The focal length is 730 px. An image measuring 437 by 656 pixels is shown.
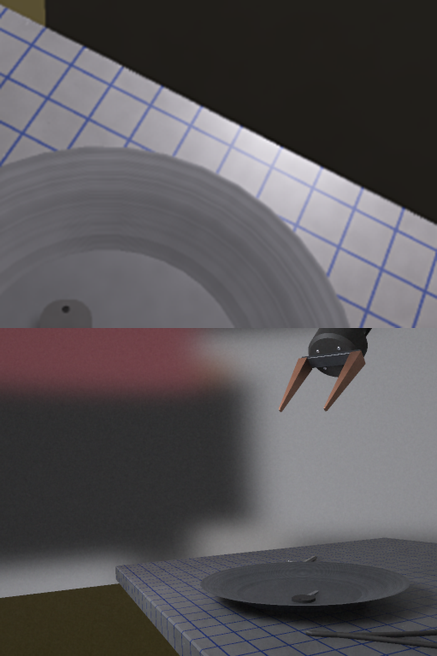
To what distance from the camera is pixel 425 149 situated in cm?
95.3

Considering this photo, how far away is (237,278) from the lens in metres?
0.411

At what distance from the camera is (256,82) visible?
99.1cm

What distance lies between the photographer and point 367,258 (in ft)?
1.449

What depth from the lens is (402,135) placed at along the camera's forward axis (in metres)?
0.948

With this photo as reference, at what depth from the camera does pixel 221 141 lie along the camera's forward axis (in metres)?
0.457

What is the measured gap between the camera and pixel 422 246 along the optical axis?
1.484 feet
